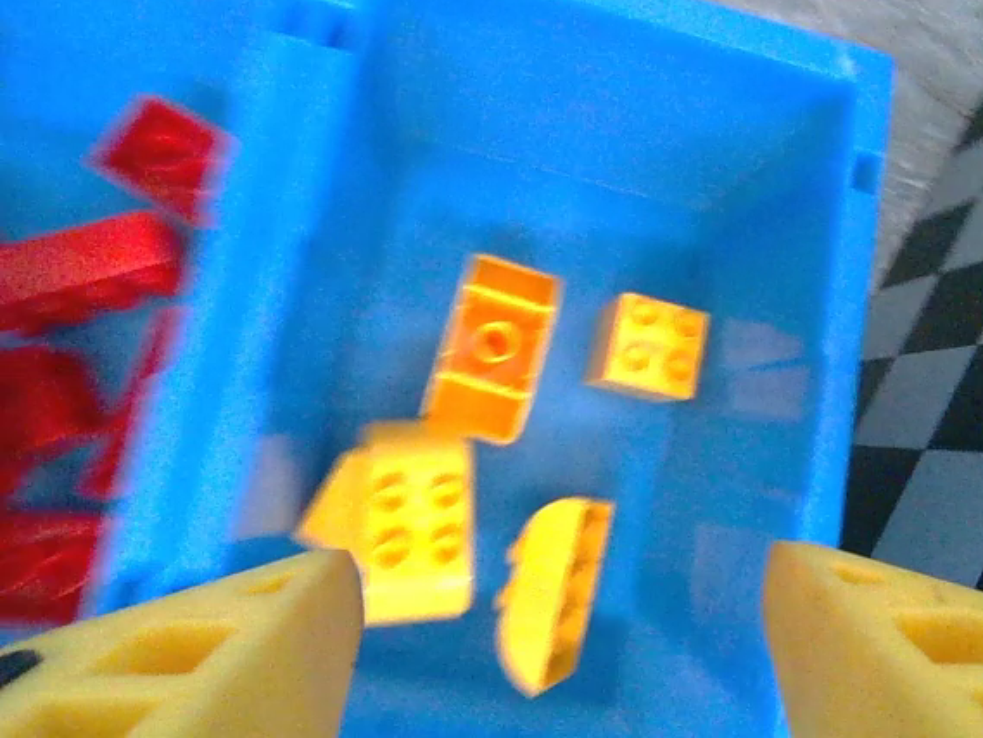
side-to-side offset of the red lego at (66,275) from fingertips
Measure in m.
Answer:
0.155 m left or so.
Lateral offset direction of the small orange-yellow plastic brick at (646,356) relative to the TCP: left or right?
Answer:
Pretty sure it's right.
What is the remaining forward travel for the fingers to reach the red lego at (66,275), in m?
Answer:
0.129 m.
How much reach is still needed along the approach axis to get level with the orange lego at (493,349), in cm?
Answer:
13.1 cm forward.
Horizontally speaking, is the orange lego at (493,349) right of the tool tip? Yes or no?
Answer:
No
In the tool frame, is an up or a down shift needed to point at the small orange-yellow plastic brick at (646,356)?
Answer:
Move down.
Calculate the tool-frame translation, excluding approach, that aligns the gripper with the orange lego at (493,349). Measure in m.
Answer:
It's 0.021 m left and 0.032 m down.
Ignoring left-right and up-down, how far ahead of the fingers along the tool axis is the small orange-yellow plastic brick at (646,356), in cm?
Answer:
13.8 cm forward.
